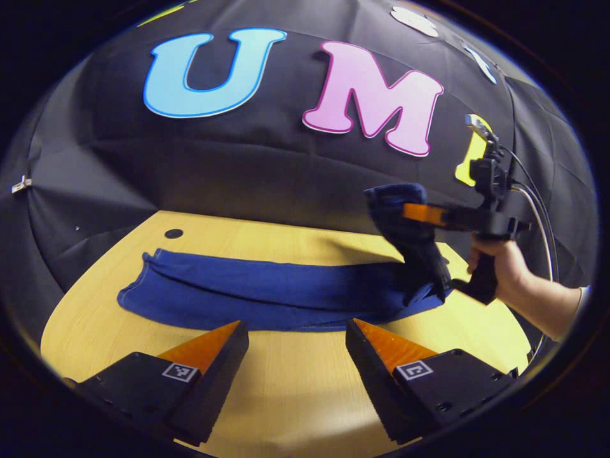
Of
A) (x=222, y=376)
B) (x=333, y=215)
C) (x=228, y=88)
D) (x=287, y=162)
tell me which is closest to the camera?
(x=222, y=376)

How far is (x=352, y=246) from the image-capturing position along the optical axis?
0.576 metres

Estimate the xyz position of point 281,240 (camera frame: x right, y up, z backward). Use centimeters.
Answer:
(-6.2, -3.6, -54.3)

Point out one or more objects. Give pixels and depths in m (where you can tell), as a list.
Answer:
- cuffs [140, 289]: 0.277 m
- jeans [264, 296]: 0.344 m
- table [283, 388]

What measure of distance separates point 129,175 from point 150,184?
3.39 inches

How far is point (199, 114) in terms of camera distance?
1.097 ft

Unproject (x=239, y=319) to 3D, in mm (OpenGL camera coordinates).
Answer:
(-106, -168, -290)

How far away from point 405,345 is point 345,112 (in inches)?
18.61

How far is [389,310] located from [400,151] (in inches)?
16.86

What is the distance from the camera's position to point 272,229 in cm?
58.2

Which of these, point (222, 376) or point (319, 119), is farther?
point (319, 119)

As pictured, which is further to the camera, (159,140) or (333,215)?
(333,215)

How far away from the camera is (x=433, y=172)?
0.493 meters

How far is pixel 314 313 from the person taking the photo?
0.331 metres

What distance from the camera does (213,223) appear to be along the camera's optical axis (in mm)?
558

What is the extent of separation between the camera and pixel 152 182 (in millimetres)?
445

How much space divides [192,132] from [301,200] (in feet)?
1.131

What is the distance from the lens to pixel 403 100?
36.3cm
